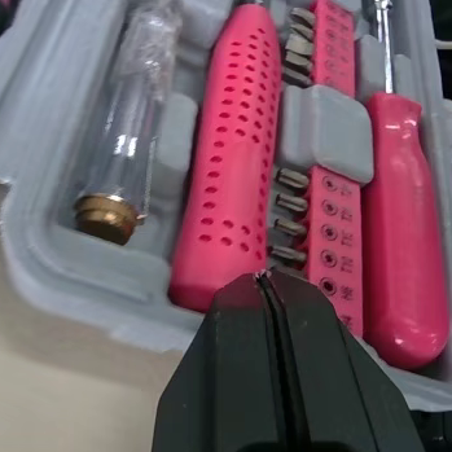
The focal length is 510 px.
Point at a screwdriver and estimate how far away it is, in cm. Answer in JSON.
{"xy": [222, 240], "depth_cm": 10.4}
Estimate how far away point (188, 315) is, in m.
0.10
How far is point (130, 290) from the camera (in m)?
0.09
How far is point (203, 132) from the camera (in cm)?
11.9
